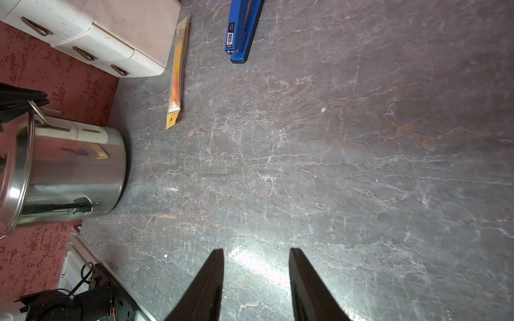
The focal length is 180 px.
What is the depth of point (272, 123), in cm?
30.1
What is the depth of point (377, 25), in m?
0.243
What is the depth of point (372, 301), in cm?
20.9
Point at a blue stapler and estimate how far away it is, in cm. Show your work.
Pixel: (241, 15)
Edge pixels: (227, 27), (254, 32)
Span in pixels = √((254 − 227)² + (32 − 27)²) = 27 px
Physical span ≈ 5.2 cm
Depth = focal length × physical span ÷ span in pixels = 180 × 5.2 ÷ 27 = 34.7 cm
